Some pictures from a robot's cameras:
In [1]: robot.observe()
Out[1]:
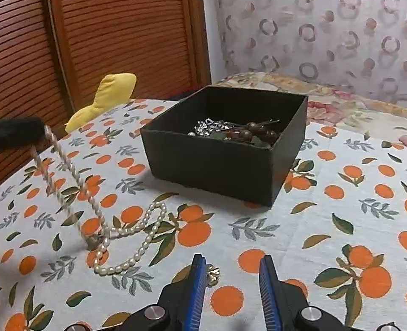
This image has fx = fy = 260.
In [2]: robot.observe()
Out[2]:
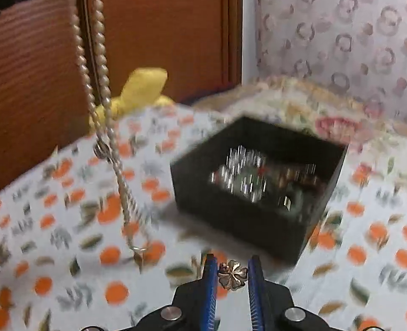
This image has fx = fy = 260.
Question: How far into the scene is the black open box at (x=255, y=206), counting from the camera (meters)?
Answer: 0.187 meters

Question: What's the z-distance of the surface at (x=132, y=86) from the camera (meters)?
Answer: 0.613 meters

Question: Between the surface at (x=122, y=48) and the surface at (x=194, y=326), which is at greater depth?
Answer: the surface at (x=122, y=48)

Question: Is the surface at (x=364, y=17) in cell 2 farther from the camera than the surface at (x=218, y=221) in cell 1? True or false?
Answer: true

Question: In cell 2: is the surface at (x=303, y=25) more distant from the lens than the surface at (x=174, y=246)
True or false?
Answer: true

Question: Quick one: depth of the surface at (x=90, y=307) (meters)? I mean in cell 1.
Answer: 0.154 meters

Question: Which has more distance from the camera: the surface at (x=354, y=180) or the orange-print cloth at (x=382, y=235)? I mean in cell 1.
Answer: the surface at (x=354, y=180)

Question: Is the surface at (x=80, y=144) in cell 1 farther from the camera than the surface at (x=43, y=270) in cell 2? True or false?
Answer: true

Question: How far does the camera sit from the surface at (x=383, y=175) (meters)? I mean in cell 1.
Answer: 0.224 meters

